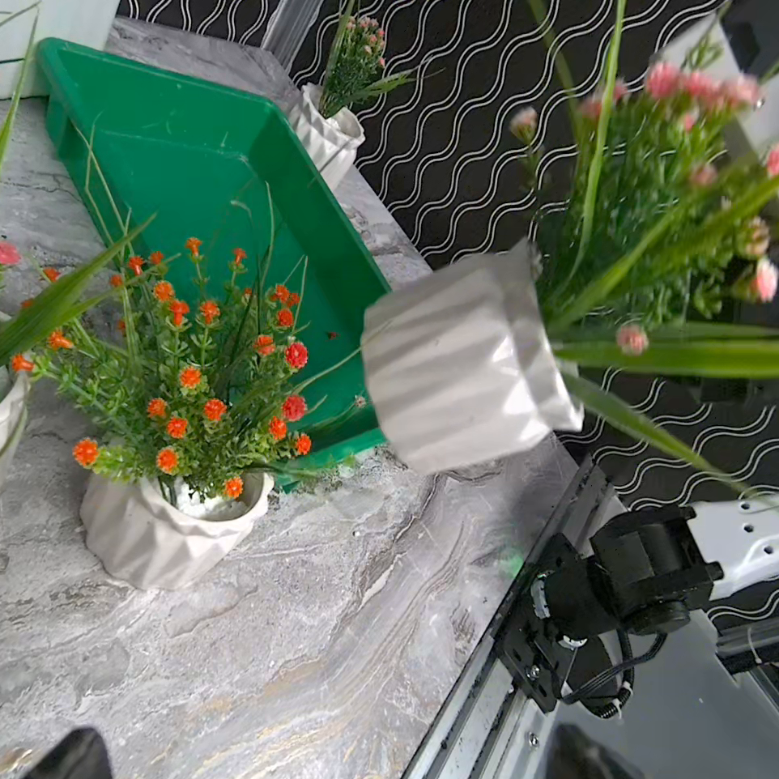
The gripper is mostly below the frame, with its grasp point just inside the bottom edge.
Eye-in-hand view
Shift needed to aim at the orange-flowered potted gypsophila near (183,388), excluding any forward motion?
left: 62 mm, then up: 10 mm
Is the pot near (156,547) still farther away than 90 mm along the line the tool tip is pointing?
yes
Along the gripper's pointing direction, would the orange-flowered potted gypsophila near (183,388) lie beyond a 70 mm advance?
yes
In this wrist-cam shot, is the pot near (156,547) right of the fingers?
no
